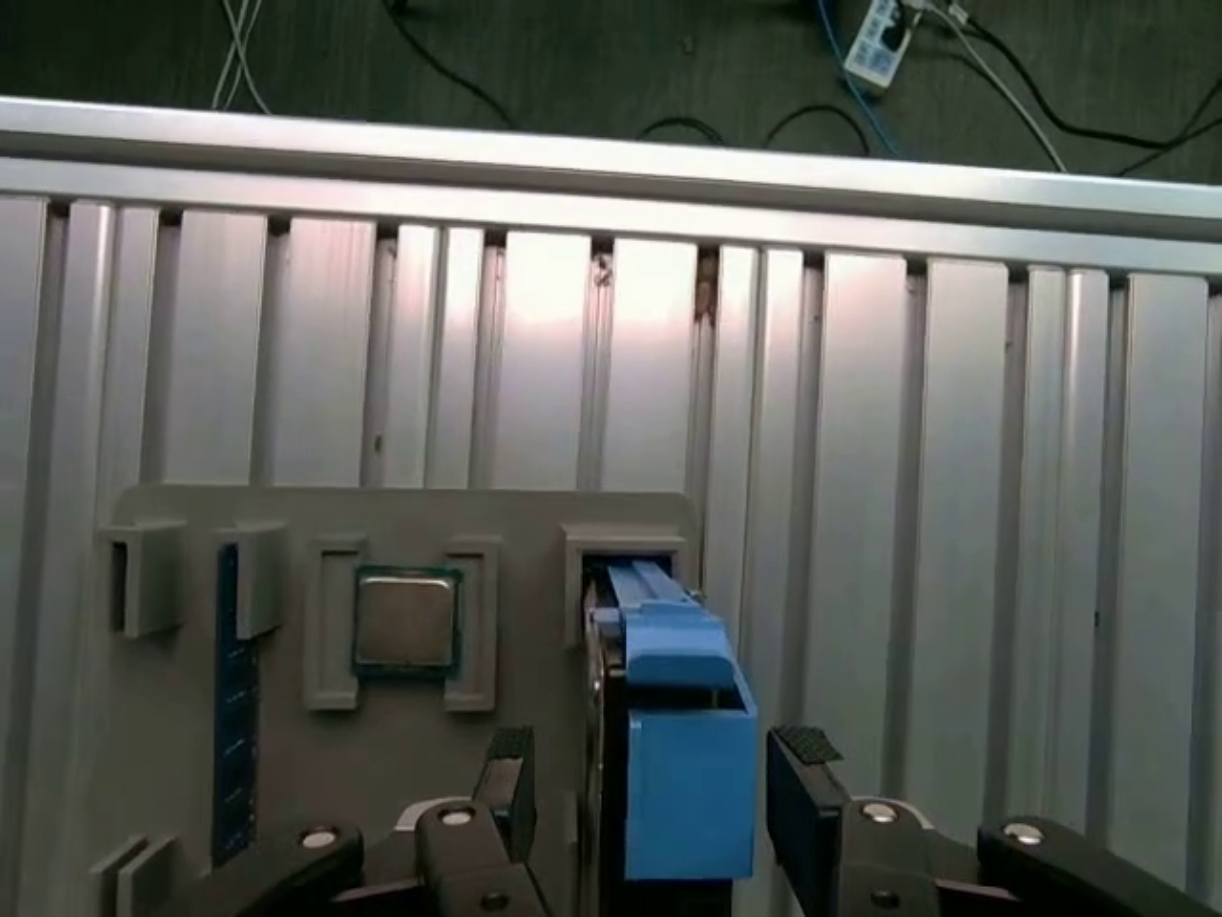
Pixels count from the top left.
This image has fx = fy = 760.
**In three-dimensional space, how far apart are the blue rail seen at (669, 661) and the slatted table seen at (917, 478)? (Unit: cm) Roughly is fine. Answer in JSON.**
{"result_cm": 20}

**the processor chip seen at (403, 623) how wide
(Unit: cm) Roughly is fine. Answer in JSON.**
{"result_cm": 4}

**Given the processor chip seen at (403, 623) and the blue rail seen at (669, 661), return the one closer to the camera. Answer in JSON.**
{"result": "blue rail"}

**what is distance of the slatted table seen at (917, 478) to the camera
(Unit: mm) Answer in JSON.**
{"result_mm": 287}

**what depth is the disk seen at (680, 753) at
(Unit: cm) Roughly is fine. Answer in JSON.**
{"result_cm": 12}

